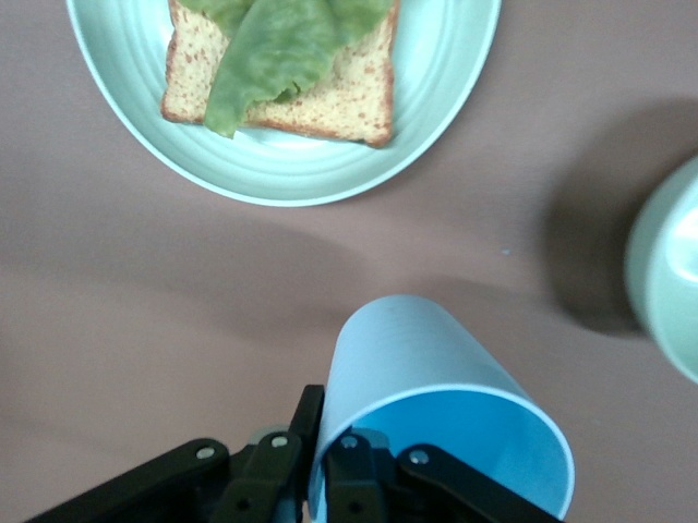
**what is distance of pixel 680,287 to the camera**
23.0 cm

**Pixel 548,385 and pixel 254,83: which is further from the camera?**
Pixel 548,385

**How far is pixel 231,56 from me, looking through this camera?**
18.4 cm

